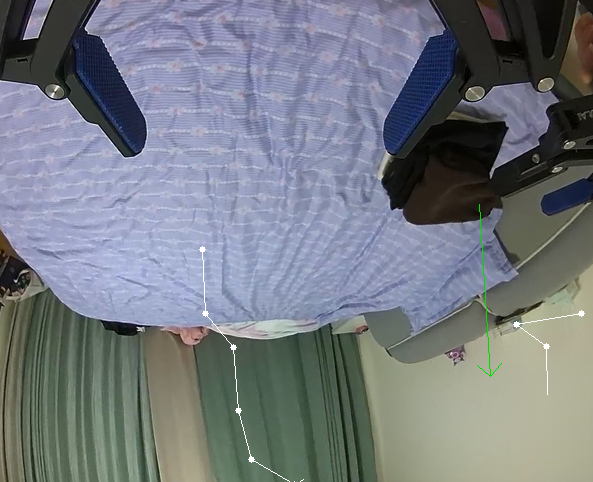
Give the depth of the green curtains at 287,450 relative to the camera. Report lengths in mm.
Somewhere near 1965 mm.
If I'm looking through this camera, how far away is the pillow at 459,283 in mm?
It's roughly 1185 mm from the lens.
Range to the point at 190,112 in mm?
Somewhere near 534 mm.
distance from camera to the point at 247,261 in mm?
Roughly 1065 mm from the viewpoint.
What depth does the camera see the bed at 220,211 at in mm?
Roughly 808 mm from the viewpoint.
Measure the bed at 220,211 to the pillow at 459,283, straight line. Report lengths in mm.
Best guess: 1064 mm.
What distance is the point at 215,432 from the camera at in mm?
It's about 1901 mm away.
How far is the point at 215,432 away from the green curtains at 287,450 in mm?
About 607 mm.
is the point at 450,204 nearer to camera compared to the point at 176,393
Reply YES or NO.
YES
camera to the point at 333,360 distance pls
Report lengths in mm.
About 2471 mm.
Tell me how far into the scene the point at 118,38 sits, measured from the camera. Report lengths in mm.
Maybe 359 mm.
